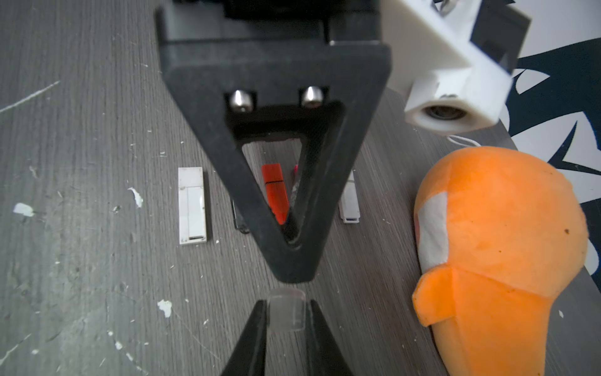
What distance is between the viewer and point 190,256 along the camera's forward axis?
15.3cm

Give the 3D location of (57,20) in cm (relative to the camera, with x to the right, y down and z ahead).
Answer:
(-20.4, -13.9, 18.4)

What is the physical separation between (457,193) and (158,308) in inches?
8.80

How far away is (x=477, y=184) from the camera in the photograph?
0.153 metres

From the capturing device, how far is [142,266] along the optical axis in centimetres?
14.2

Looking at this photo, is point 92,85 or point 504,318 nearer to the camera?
point 504,318

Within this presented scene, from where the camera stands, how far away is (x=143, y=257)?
14.4 cm

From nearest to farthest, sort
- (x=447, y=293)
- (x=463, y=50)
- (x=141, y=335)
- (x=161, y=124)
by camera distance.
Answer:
(x=463, y=50) < (x=141, y=335) < (x=447, y=293) < (x=161, y=124)

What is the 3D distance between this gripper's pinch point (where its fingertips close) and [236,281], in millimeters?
73

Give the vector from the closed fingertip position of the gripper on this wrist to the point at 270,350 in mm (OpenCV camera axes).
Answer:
(-14, 54, 52)

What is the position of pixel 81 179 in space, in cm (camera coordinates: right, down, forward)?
(-14.8, -0.7, 14.9)

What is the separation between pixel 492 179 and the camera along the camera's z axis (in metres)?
0.151

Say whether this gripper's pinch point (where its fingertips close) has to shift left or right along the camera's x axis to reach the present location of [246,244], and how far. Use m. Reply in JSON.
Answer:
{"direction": "left", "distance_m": 0.034}

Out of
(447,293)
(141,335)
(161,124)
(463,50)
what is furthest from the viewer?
(161,124)

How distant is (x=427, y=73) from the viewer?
85 mm

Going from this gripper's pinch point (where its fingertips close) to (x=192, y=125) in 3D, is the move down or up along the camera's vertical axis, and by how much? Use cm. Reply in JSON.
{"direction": "up", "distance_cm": 6.8}

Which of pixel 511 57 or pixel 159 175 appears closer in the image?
pixel 511 57

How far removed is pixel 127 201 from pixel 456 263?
24.9 centimetres

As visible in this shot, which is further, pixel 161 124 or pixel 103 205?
pixel 161 124

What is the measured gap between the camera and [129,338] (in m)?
0.128

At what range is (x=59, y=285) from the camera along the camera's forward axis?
0.415ft

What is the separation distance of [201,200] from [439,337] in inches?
8.34

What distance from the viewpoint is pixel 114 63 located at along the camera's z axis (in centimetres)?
18.6

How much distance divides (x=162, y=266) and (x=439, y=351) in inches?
8.78

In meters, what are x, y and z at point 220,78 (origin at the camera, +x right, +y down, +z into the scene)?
(-0.019, -0.028, 0.057)

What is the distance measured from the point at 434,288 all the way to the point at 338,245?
75 mm

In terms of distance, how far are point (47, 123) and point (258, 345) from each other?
0.689ft
